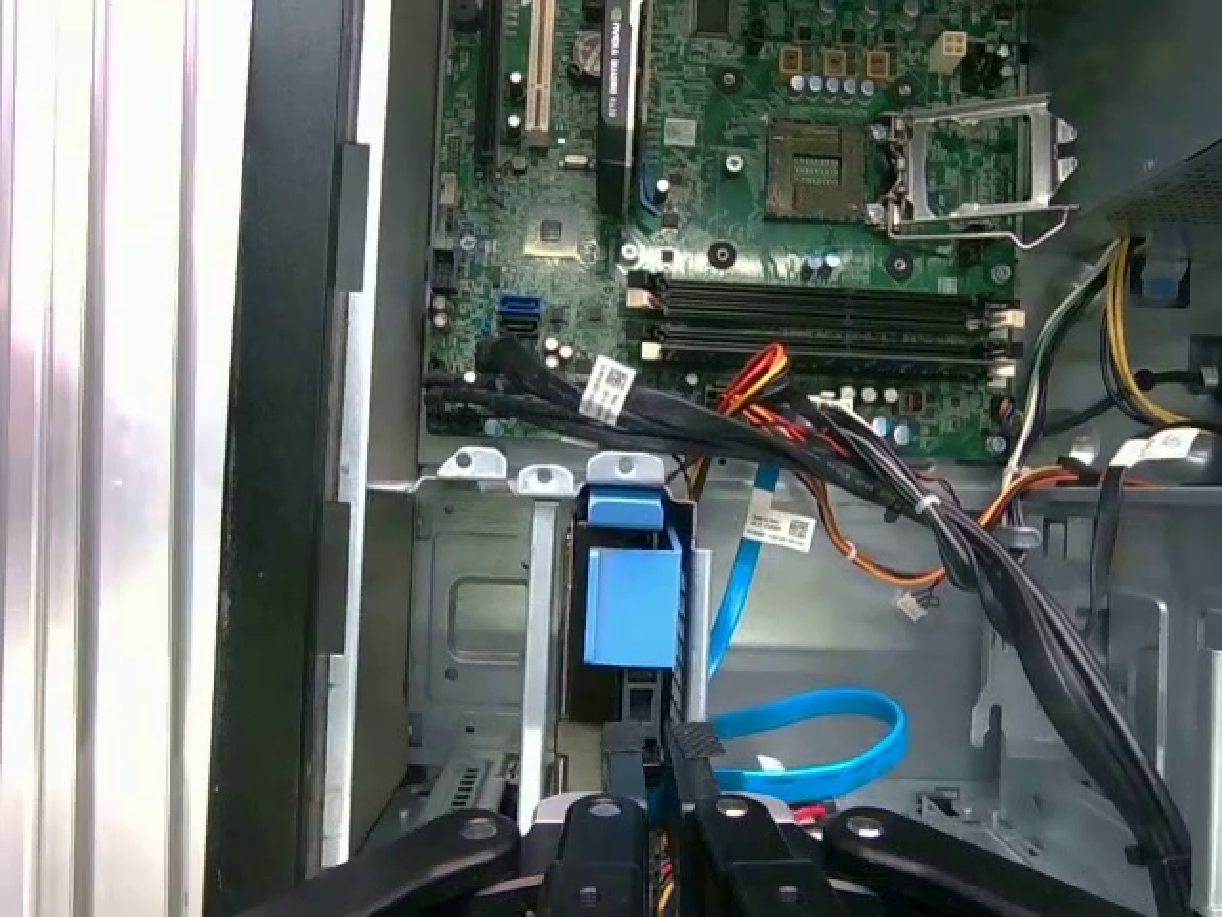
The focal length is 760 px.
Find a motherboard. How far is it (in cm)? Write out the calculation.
Pixel: (669, 176)
Opposite edges: (433, 222), (970, 230)
Span in the image = √((970 - 433)² + (230 - 222)²) = 537 px
True span ≈ 22.1 cm
Depth = focal length × true span / span in the image = 760 × 22.1 / 537 = 31.3 cm
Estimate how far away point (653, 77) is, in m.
0.32
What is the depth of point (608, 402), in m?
0.24
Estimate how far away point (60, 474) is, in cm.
32.2
